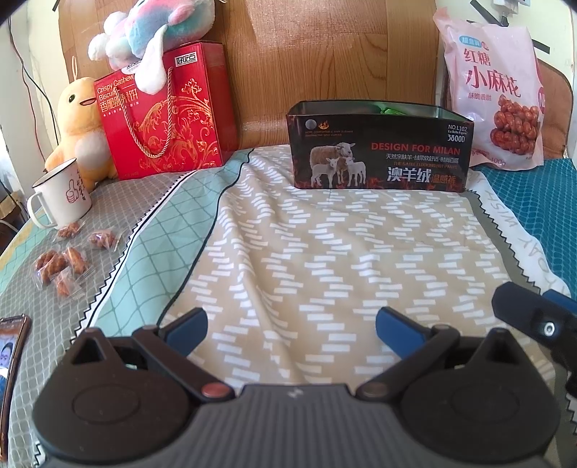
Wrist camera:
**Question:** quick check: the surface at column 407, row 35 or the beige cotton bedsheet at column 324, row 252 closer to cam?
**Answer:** the beige cotton bedsheet at column 324, row 252

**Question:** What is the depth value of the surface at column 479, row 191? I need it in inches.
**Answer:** about 9.5 inches

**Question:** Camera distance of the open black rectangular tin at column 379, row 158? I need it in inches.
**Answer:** about 9.9 inches

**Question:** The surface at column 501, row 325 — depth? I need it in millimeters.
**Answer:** about 129 millimeters

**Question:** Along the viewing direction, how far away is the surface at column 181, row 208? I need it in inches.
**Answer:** about 10.6 inches

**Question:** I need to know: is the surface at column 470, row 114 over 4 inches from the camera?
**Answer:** yes

